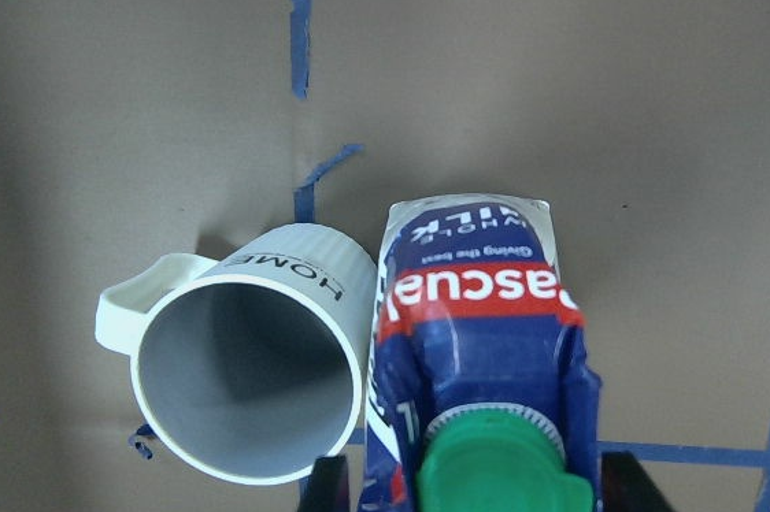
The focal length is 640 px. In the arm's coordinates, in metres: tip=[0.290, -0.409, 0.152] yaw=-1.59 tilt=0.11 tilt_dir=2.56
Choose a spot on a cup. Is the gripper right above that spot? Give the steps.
Cup: pixel (245, 344)
Where the gripper would land: (473, 483)
Gap right in the image ~ -0.108 m
Gap up in the image ~ -0.014 m, after correcting for the viewing angle (in raw pixels, the point is above the landing spot)
Image right, in the arm's axes = (cos(yaw), sin(yaw)) = (cos(-1.59), sin(-1.59)) = (-0.019, -1.000)
Image up, in the arm's axes = (-sin(yaw), cos(yaw)) = (1.000, -0.019)
Move = gap right * image right + gap up * image up = -0.108 * (-0.019, -1.000) + (-0.014) * (1.000, -0.019) = (-0.012, 0.108) m
Goal = tip + move = (0.290, -0.409) + (-0.012, 0.108) = (0.278, -0.301) m
Length of the move = sqrt((-0.012)**2 + 0.108**2) = 0.109 m
Lined up (within 0.02 m)? 0.109 >= 0.02, so no
